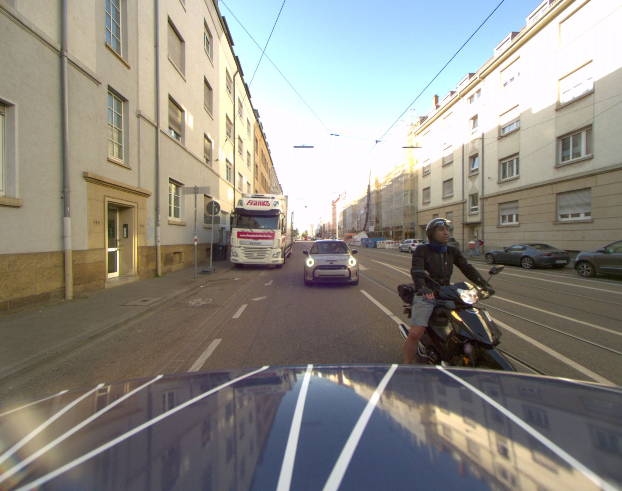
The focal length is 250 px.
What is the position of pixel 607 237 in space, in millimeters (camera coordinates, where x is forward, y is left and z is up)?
(12001, -14203, 398)

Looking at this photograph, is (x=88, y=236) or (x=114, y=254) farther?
(x=114, y=254)

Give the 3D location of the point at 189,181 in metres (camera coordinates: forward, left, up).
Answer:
(11.78, 5.75, 3.03)

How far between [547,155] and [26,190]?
22395mm

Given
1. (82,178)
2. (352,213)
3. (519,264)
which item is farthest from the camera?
(352,213)

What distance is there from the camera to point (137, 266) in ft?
26.6

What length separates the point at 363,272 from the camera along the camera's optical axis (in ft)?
38.0

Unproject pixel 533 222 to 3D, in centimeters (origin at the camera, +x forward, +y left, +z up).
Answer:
(1577, -1401, 148)

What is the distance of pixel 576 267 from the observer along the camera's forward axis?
993 cm

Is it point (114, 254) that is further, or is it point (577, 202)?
point (577, 202)

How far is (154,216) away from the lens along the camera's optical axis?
29.5 ft

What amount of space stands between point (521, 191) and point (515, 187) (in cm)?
65

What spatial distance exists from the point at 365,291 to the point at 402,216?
2611 centimetres

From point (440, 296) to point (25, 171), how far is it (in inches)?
291

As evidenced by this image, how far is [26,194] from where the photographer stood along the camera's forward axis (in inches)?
189

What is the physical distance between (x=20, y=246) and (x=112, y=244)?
10.5 ft

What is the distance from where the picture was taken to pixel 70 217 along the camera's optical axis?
575cm

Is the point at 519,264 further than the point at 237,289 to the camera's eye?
Yes

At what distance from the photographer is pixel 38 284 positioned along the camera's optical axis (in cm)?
503

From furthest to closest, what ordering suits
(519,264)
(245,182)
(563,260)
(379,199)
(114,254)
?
(379,199) > (245,182) > (519,264) > (563,260) > (114,254)

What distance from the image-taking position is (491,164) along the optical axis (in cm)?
1916

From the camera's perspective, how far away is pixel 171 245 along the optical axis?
10.3 metres

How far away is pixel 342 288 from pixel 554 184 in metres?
15.2
